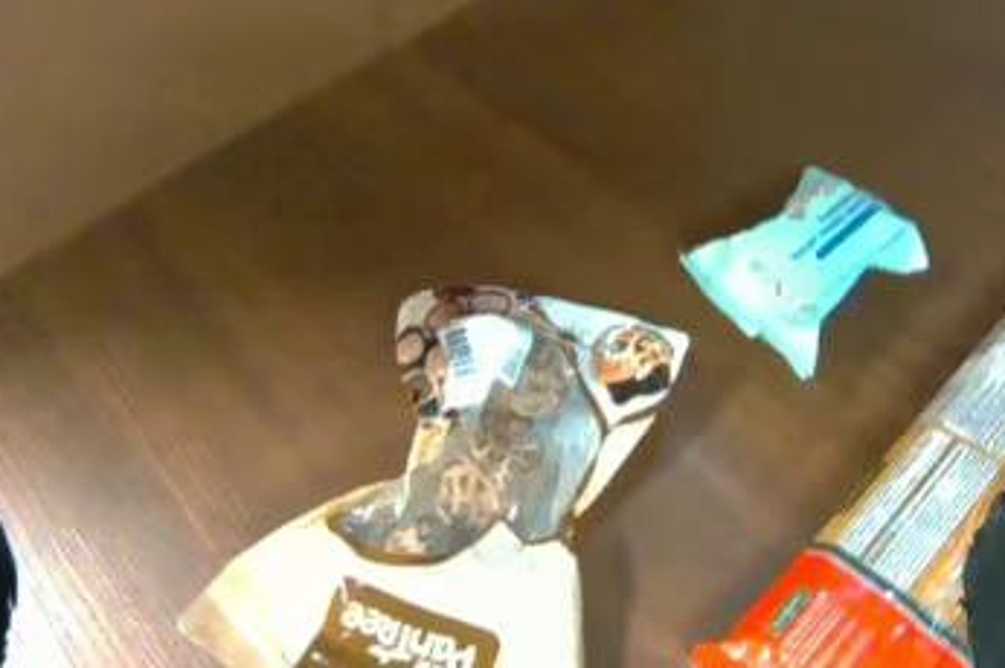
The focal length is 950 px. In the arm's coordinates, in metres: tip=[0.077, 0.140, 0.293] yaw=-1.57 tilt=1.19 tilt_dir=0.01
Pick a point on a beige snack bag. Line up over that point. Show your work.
Beige snack bag: pixel (387, 617)
Where the gripper would land: below the picture
Error right in the picture ≈ -0.058 m
Error up in the picture ≈ 0.087 m
Picture right, in the arm's axes = (cos(yaw), sin(yaw)) = (cos(-1.57), sin(-1.57)) = (0.001, -1.000)
Picture up, in the arm's axes = (-sin(yaw), cos(yaw)) = (1.000, 0.001)
Move = error right × picture right + error up × picture up = -0.058 × (0.001, -1.000) + 0.087 × (1.000, 0.001) = (0.087, 0.058) m
New position = tip + move = (0.077, 0.140) + (0.087, 0.058) = (0.164, 0.198) m
Distance to move = √(0.087² + 0.058²) = 0.105 m
Lined up to begin with (within 0.02 m)? 0.105 ≥ 0.02, so no
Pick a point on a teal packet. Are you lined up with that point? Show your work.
Teal packet: pixel (776, 271)
Where the gripper would land: below the picture
Error right in the picture ≈ 0.116 m
Error up in the picture ≈ 0.243 m
Picture right, in the arm's axes = (cos(yaw), sin(yaw)) = (cos(-1.57), sin(-1.57)) = (0.001, -1.000)
Picture up, in the arm's axes = (-sin(yaw), cos(yaw)) = (1.000, 0.001)
Move = error right × picture right + error up × picture up = 0.116 × (0.001, -1.000) + 0.243 × (1.000, 0.001) = (0.243, -0.116) m
New position = tip + move = (0.077, 0.140) + (0.243, -0.116) = (0.320, 0.024) m
Distance to move = √(0.243² + (-0.116)²) = 0.269 m
Lined up (within 0.02 m)? 0.269 ≥ 0.02, so no
